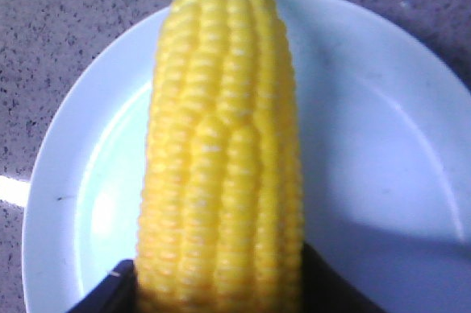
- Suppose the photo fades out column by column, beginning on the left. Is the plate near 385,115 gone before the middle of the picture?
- No
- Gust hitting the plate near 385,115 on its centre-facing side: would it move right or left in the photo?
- Right
